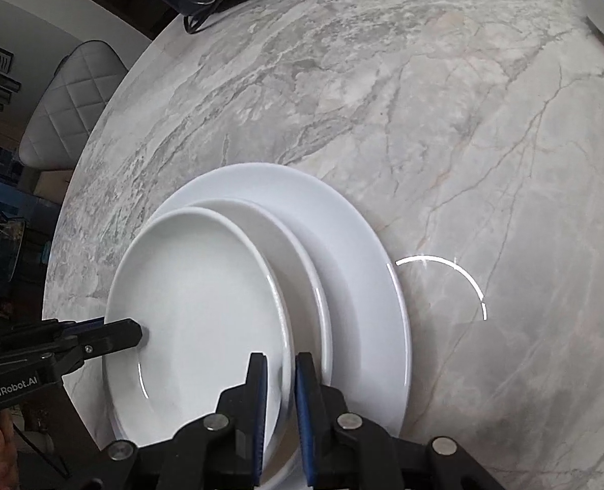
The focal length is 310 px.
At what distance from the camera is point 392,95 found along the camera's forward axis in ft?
0.586

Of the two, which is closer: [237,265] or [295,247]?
[295,247]

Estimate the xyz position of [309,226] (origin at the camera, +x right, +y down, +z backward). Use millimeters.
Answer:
(4, -9, -148)

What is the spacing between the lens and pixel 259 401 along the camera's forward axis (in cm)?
8.8

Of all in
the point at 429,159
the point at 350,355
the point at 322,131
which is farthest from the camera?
the point at 322,131

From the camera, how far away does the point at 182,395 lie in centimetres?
16.1

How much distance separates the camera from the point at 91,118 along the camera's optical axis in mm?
790

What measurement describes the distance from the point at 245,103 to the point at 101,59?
92.0 centimetres

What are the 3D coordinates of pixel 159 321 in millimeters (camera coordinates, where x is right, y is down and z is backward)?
(-92, 48, -182)

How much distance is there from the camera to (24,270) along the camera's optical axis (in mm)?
2302

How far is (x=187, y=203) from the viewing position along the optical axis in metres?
0.197

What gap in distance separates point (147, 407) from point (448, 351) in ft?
0.613

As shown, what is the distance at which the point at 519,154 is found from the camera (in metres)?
0.131

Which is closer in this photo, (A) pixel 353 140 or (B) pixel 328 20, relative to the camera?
(A) pixel 353 140

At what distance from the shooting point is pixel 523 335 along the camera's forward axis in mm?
108

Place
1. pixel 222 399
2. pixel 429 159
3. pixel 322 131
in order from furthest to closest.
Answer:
pixel 322 131, pixel 429 159, pixel 222 399

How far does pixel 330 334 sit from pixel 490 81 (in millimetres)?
179

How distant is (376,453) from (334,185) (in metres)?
0.144

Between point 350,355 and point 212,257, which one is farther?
point 212,257

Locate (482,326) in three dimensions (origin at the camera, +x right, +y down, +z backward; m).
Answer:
(0.081, 0.034, -0.119)

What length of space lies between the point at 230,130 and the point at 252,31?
0.159m

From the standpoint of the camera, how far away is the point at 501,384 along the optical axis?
0.349 feet

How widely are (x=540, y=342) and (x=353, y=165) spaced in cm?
13.6
